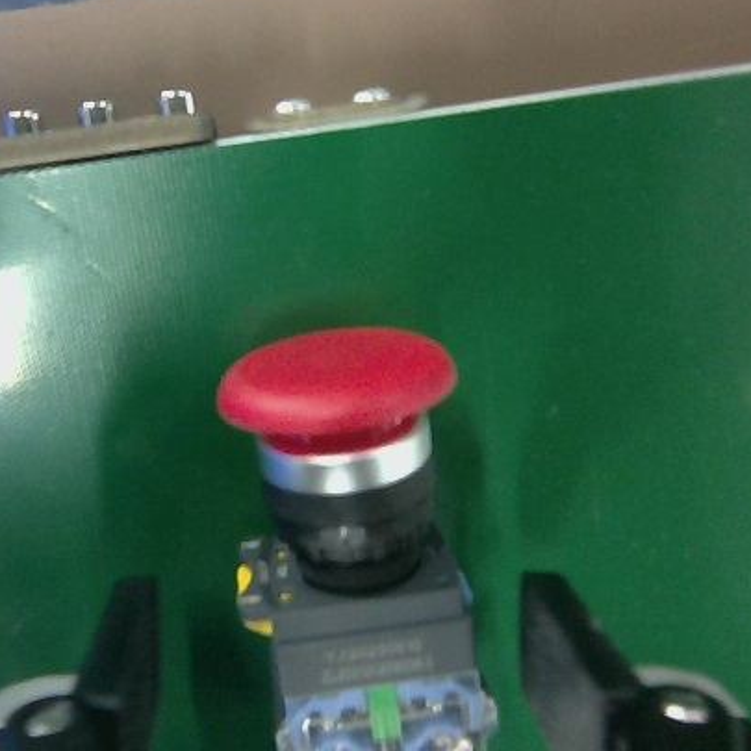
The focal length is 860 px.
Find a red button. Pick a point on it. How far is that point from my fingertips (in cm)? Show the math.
Where the fingertips would meet: pixel (334, 617), depth ≈ 16.0 cm
Red button: pixel (351, 388), depth ≈ 13.9 cm
Forward = object depth − fingertip depth = 13.9 − 16.0 = -2.1 cm
Right of the fingertips ≈ 0.1 cm
Down from the fingertips ≈ -4.5 cm
Total distance = √(forward² + right² + down²) = √((-2.1)² + 0.1² + (-4.5)²) = 5.0 cm
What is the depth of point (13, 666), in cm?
16.5
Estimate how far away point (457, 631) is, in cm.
14.3
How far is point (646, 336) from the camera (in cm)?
16.0
